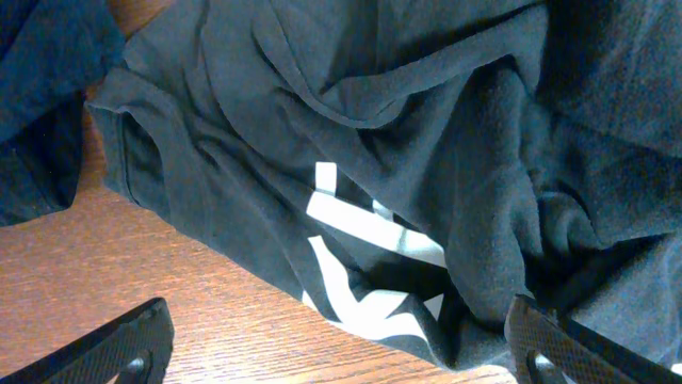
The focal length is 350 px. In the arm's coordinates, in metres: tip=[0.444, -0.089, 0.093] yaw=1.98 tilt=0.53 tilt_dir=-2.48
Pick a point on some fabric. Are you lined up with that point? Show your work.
Fabric: at (412, 150)
Spot straight below the gripper: (364, 266)
Error right in the image ≈ 0.023 m
Error up in the image ≈ 0.055 m
Image right, in the arm's axes = (cos(yaw), sin(yaw)) = (cos(1.98), sin(1.98)) = (-0.398, 0.917)
Image up, in the arm's axes = (-sin(yaw), cos(yaw)) = (-0.917, -0.398)
Move = error right × image right + error up × image up = 0.023 × (-0.398, 0.917) + 0.055 × (-0.917, -0.398) = (-0.060, -0.001) m
New position = tip + move = (0.444, -0.089) + (-0.060, -0.001) = (0.384, -0.090) m
Length of the move = √((-0.060)² + (-0.001)²) = 0.060 m
Lined up (within 0.02 m)? 0.060 ≥ 0.02, so no
